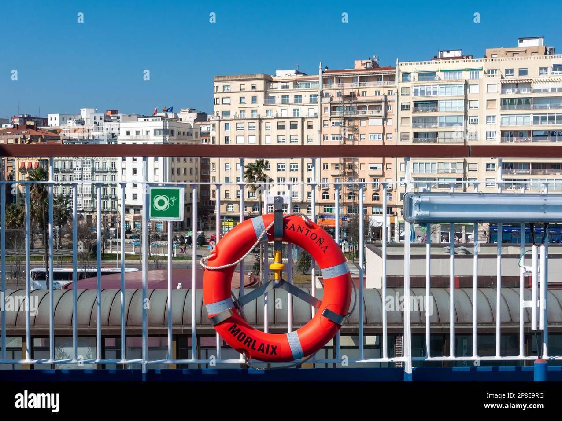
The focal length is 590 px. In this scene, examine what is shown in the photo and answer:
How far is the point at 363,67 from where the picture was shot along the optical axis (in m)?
56.1

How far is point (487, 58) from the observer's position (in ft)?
153

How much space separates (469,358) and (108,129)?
7753 cm

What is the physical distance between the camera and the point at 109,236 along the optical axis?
43055 mm

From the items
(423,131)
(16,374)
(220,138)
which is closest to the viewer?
(16,374)

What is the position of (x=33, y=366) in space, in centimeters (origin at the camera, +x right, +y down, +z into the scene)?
(-170, 107, 403)

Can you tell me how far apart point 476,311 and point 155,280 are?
2077cm

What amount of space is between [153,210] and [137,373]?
2.90 ft

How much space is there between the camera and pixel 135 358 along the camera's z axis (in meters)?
3.93

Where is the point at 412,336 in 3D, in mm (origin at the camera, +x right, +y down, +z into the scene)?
(872, 832, 3876)

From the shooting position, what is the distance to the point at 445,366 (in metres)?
3.62

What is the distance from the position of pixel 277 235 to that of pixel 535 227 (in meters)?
1.52

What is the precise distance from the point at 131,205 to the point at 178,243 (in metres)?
6.60

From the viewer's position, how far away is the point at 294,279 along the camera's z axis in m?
9.84

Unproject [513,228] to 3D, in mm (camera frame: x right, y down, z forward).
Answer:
(1557, 124, 3925)

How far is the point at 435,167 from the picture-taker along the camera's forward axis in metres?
44.3

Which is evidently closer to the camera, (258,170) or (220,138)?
(258,170)

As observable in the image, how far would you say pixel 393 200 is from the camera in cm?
4768

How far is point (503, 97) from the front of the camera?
43.5 meters

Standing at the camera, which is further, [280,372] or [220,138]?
[220,138]

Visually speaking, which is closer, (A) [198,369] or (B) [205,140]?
(A) [198,369]

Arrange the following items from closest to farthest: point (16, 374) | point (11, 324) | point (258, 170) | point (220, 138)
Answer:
point (16, 374), point (11, 324), point (258, 170), point (220, 138)
